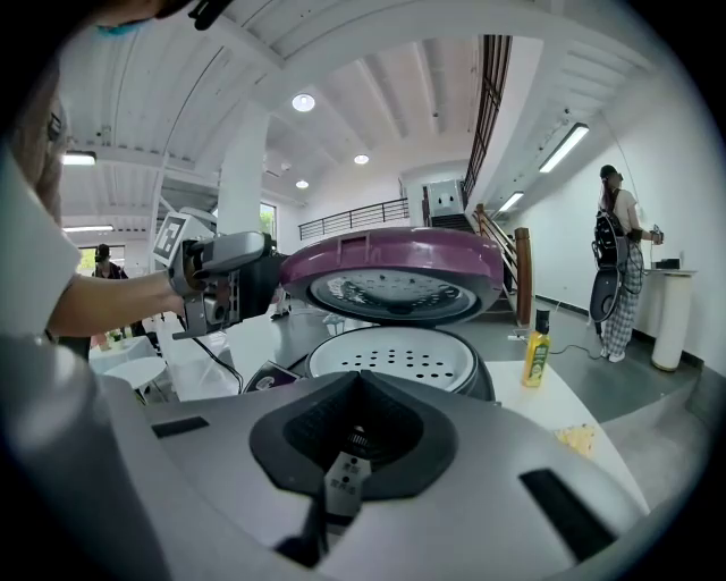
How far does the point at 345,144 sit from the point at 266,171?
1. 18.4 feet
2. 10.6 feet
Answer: 2
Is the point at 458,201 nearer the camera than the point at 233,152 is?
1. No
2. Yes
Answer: 1
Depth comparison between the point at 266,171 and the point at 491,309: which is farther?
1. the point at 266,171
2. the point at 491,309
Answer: 1
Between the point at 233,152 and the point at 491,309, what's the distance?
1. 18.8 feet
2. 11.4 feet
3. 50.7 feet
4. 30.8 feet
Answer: 2
